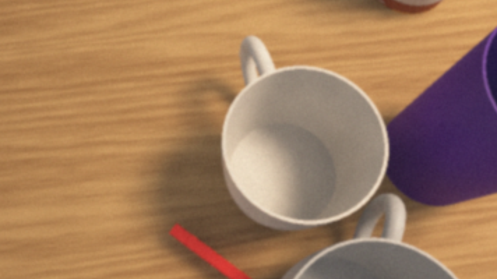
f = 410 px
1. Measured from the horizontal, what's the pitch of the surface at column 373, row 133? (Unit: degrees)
90
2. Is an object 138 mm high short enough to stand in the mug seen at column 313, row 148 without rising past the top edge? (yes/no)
No.
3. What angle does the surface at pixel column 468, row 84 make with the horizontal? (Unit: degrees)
90
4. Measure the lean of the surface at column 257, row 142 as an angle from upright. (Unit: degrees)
90
